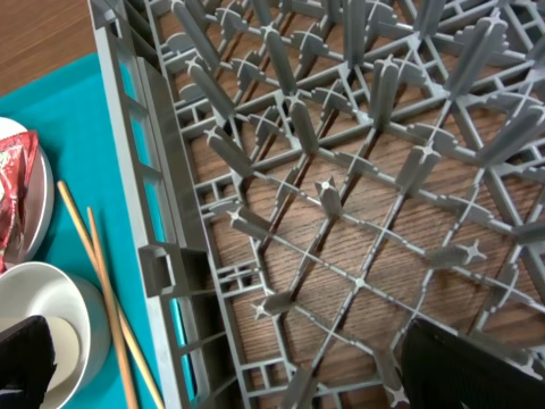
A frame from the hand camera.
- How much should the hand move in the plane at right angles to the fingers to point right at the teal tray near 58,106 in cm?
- left by 17.8cm, up by 0.3cm
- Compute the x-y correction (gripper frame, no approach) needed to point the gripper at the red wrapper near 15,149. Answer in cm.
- left by 20.1cm, down by 2.7cm
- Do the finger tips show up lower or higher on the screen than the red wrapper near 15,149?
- lower
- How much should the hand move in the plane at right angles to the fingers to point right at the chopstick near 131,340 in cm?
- left by 7.9cm, down by 15.8cm
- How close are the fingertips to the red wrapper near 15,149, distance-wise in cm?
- 33.3cm
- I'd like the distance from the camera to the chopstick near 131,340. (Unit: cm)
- 30.4cm
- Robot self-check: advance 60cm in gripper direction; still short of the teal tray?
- nope
